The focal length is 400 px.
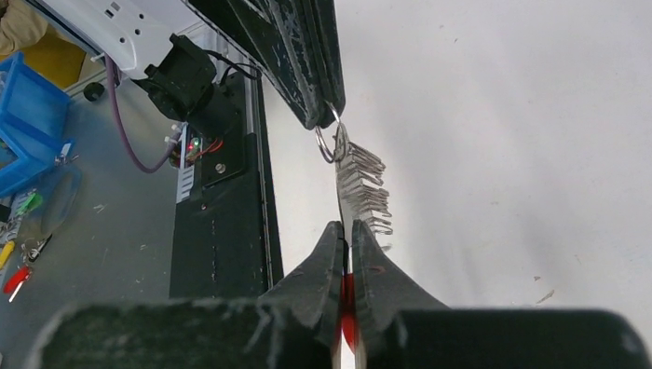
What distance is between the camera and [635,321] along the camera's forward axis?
0.922 ft

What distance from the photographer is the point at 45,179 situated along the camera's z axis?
2.481ft

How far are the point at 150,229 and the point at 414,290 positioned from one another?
54.9 cm

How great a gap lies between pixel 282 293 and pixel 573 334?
0.060 metres

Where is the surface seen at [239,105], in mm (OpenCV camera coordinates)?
(-127, -117, 608)

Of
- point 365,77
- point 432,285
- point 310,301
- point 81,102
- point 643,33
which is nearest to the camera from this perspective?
point 310,301

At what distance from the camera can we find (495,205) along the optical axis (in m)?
0.368

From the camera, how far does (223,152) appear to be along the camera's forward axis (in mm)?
567

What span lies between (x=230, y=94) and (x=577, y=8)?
477 millimetres

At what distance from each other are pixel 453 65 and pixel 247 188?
0.296 meters

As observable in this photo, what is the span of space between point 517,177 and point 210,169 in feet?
1.283

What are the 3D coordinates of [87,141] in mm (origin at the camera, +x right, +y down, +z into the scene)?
(-435, -79, 760)

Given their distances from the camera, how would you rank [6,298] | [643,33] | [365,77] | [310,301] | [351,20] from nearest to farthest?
[310,301], [643,33], [365,77], [351,20], [6,298]

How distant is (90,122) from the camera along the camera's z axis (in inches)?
30.97

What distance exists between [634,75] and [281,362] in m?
0.466

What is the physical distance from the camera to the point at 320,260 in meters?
0.104

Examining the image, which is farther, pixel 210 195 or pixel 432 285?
pixel 210 195

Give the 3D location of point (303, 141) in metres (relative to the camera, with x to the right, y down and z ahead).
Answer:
(-0.028, -0.055, 0.518)

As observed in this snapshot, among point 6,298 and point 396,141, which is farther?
point 6,298

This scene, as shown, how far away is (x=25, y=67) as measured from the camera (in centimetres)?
78.8

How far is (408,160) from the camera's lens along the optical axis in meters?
0.435

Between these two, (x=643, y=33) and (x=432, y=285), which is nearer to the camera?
(x=432, y=285)

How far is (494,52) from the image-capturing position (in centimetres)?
45.3
